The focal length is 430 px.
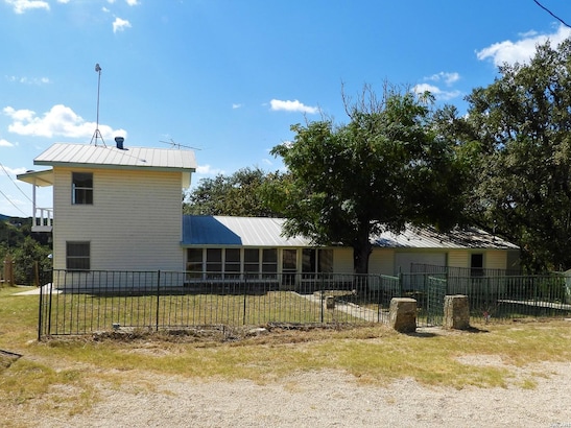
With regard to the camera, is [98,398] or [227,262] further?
[227,262]

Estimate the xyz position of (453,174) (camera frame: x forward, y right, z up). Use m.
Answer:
(17.64, 6.97, 1.62)

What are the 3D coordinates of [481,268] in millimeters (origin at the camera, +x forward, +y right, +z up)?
(23373, 10800, -3015)

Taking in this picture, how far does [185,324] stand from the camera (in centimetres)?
1149

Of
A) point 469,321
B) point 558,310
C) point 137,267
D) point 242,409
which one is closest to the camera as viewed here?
point 242,409

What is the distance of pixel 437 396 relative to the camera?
253 inches

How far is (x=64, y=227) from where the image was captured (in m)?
19.6

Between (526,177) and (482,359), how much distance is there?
16587 mm

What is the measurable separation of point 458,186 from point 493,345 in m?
10.7

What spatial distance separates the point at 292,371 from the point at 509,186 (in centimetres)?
1841

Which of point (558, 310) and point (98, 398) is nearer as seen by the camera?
point (98, 398)

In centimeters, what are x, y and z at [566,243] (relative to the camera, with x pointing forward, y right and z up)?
(2238, 1489, -158)

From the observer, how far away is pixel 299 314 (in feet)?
43.7

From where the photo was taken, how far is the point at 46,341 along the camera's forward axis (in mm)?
9043

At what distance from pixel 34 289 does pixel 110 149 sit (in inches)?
300

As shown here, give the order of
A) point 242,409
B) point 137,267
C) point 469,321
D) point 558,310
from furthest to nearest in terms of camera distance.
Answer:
point 137,267 > point 558,310 > point 469,321 > point 242,409

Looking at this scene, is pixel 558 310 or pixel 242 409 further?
pixel 558 310

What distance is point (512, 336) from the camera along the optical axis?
10.7 m

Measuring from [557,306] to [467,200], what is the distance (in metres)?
8.66

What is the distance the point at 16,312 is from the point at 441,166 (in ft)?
51.5

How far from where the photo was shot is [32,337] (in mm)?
9714

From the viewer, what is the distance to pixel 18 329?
10.7 meters

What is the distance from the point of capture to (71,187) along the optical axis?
1972cm
